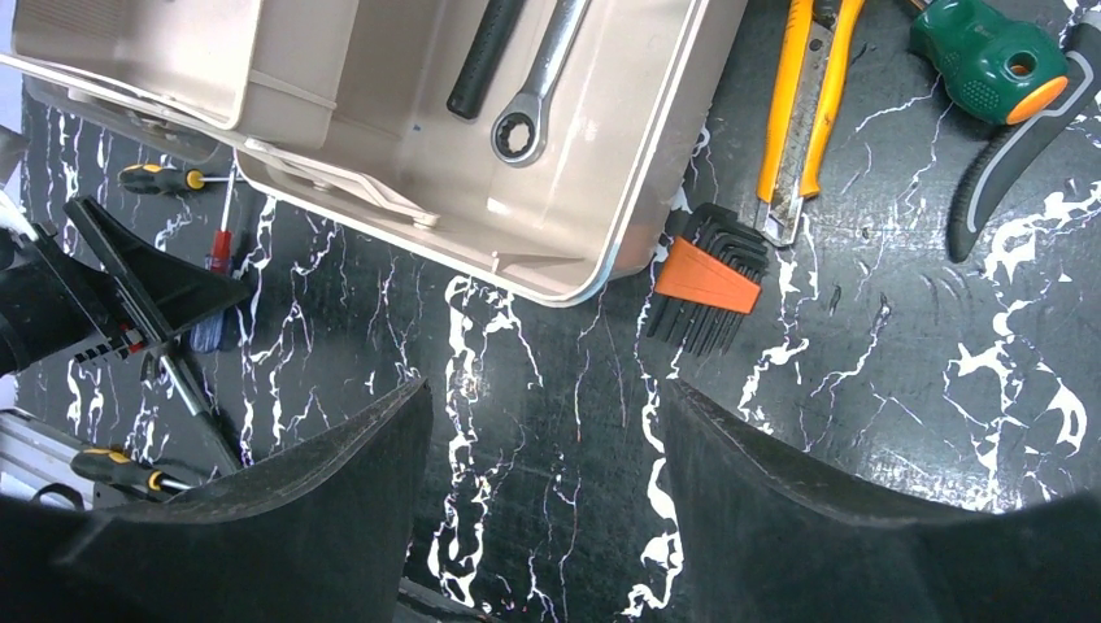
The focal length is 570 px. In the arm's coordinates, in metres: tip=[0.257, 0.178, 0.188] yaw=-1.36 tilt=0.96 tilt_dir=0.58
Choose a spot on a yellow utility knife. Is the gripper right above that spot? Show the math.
Yellow utility knife: pixel (816, 51)
Spot straight below the gripper: (676, 348)
Error right in the picture ≈ 0.070 m
Error up in the picture ≈ 0.140 m
Picture right, in the arm's axes = (cos(yaw), sin(yaw)) = (cos(-1.36), sin(-1.36)) = (0.209, -0.978)
Picture up, in the arm's axes = (-sin(yaw), cos(yaw)) = (0.978, 0.209)
Move = error right × picture right + error up × picture up = 0.070 × (0.209, -0.978) + 0.140 × (0.978, 0.209) = (0.152, -0.039) m
Target = tip + move = (0.257, 0.178) + (0.152, -0.039) = (0.409, 0.139) m
Length of the move = √(0.152² + (-0.039)²) = 0.157 m
Lined up (within 0.02 m)? 0.157 ≥ 0.02, so no
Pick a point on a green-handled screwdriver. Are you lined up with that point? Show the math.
Green-handled screwdriver: pixel (996, 57)
Spot straight below the gripper: (676, 348)
Error right in the picture ≈ 0.134 m
Error up in the picture ≈ 0.118 m
Picture right, in the arm's axes = (cos(yaw), sin(yaw)) = (cos(-1.36), sin(-1.36)) = (0.209, -0.978)
Picture up, in the arm's axes = (-sin(yaw), cos(yaw)) = (0.978, 0.209)
Move = error right × picture right + error up × picture up = 0.134 × (0.209, -0.978) + 0.118 × (0.978, 0.209) = (0.143, -0.106) m
Target = tip + move = (0.257, 0.178) + (0.143, -0.106) = (0.400, 0.072) m
Length of the move = √(0.143² + (-0.106)²) = 0.178 m
Lined up (within 0.02 m)? 0.178 ≥ 0.02, so no
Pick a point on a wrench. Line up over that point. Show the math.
Wrench: pixel (525, 113)
Spot straight below the gripper: (676, 348)
Error right in the picture ≈ -0.083 m
Error up in the picture ≈ 0.134 m
Picture right, in the arm's axes = (cos(yaw), sin(yaw)) = (cos(-1.36), sin(-1.36)) = (0.209, -0.978)
Picture up, in the arm's axes = (-sin(yaw), cos(yaw)) = (0.978, 0.209)
Move = error right × picture right + error up × picture up = -0.083 × (0.209, -0.978) + 0.134 × (0.978, 0.209) = (0.114, 0.109) m
Target = tip + move = (0.257, 0.178) + (0.114, 0.109) = (0.371, 0.287) m
Length of the move = √(0.114² + 0.109²) = 0.158 m
Lined up to begin with (within 0.02 m)? 0.158 ≥ 0.02, so no
